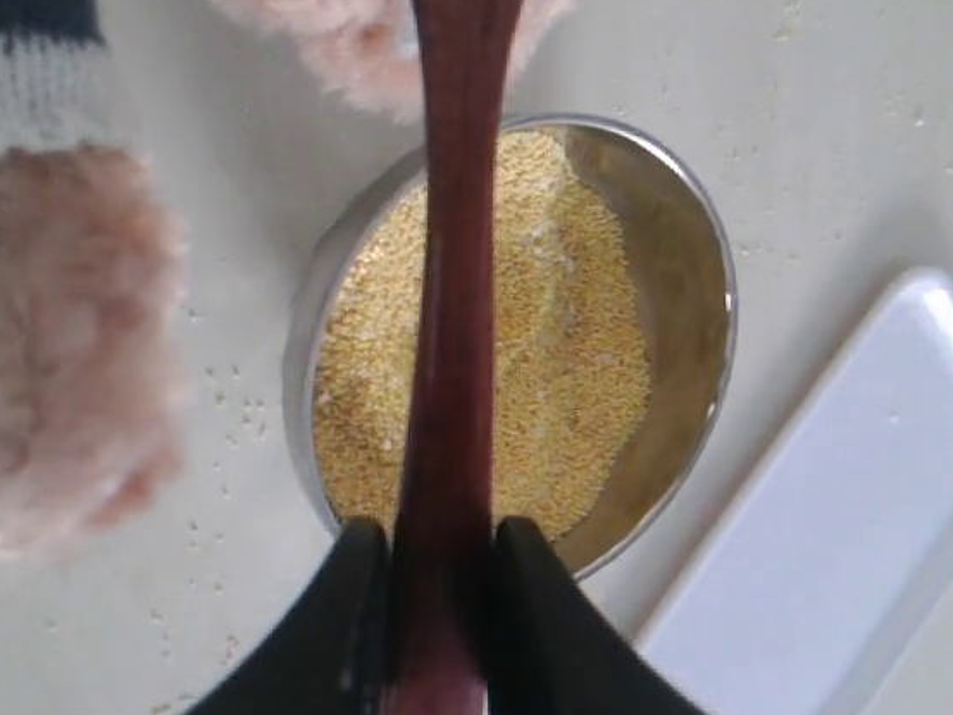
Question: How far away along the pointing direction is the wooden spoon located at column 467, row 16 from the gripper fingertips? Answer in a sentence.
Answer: The along-axis distance from the fingertips to the wooden spoon located at column 467, row 16 works out to 0.9 centimeters.

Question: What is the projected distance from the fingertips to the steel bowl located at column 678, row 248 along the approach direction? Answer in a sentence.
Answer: Looking down the gripper's axis, the fingertips are behind the steel bowl located at column 678, row 248 by 14.4 centimeters.

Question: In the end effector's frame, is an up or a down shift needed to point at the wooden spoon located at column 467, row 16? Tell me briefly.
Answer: It's up in the gripper's frame.

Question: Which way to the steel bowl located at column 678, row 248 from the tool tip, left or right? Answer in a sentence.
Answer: The side of the gripper that the steel bowl located at column 678, row 248 is on is the right.

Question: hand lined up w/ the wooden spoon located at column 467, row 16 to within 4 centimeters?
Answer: No

